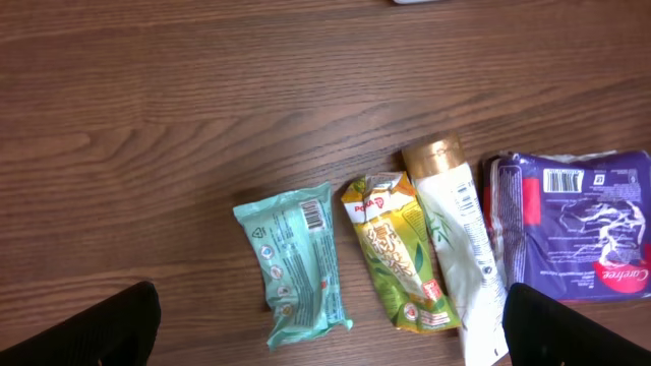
additional distance the spot at (208, 166) beyond the spot at (156, 317): 200 mm.
camera range to the spot at (84, 340): 68 mm.
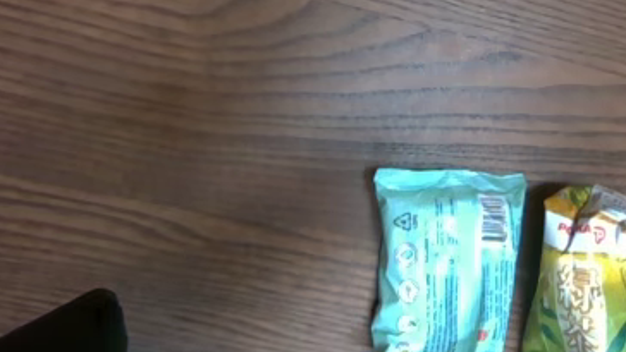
camera range to the spot at (313, 340): 315 mm.
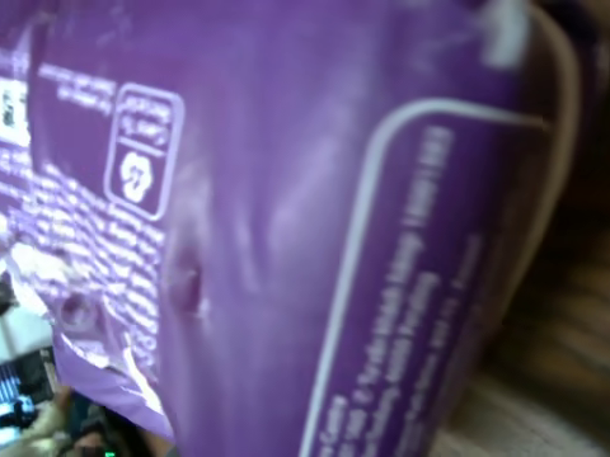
camera range to the spot at (404, 437): 62 mm.
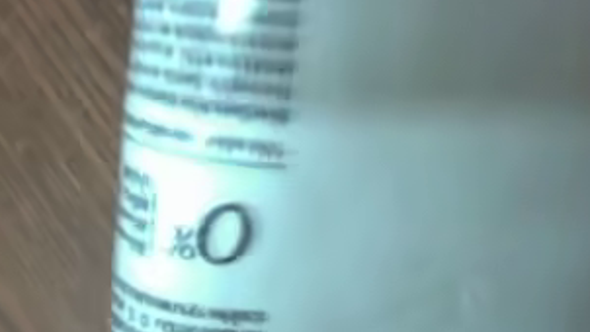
camera range to the spot at (63, 180): 145 mm.
